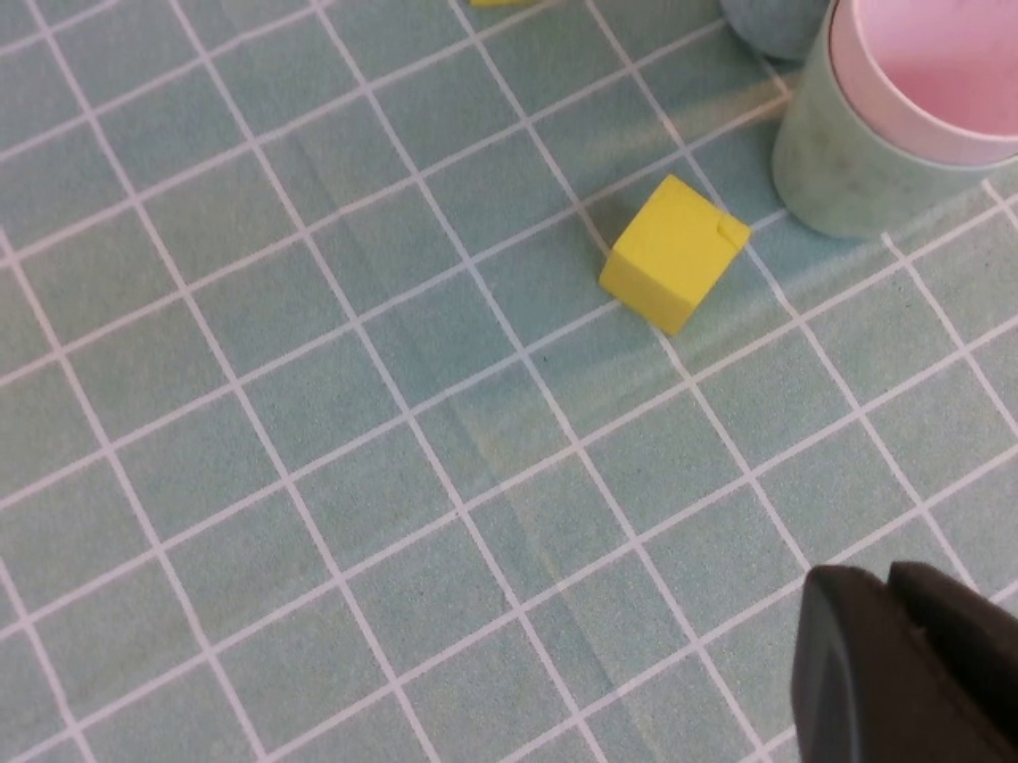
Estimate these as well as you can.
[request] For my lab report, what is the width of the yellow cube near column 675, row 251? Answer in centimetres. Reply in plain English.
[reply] 3.5cm, roughly.
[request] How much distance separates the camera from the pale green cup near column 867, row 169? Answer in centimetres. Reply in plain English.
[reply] 30.3cm, roughly.
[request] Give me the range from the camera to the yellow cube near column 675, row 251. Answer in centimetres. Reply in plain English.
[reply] Around 32.6cm.
